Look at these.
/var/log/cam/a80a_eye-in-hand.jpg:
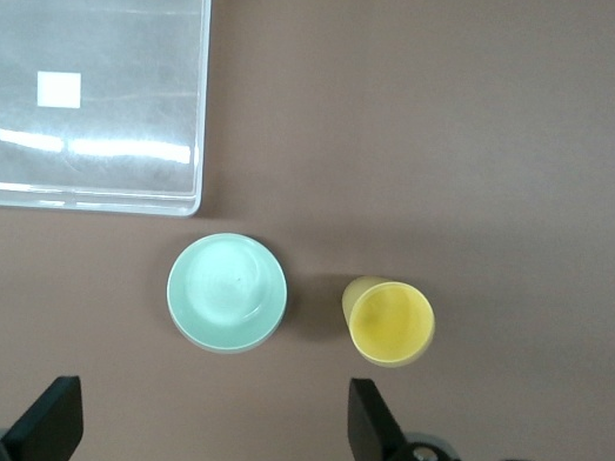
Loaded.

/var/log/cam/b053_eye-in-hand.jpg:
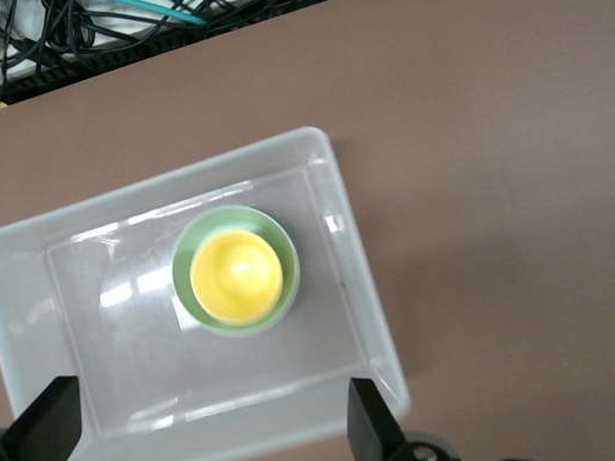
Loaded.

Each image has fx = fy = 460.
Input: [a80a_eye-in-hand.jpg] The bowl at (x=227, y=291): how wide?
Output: The bowl at (x=227, y=291): about 12.6 cm.
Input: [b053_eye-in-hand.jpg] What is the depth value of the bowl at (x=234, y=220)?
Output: 44.3 cm, roughly.
